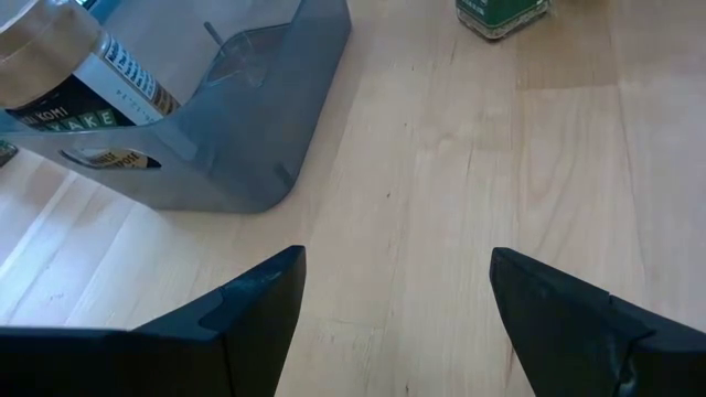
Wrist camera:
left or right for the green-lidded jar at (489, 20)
right
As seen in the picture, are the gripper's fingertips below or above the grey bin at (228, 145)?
below
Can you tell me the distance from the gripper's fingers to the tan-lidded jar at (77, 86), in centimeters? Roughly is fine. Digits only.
16
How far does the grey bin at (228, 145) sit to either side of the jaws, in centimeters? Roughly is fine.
7 to the left
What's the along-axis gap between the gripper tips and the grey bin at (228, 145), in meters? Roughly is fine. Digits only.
0.06
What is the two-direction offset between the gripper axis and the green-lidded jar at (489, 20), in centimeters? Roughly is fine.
7 to the right, then 8 up
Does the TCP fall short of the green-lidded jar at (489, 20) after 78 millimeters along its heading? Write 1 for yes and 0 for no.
1
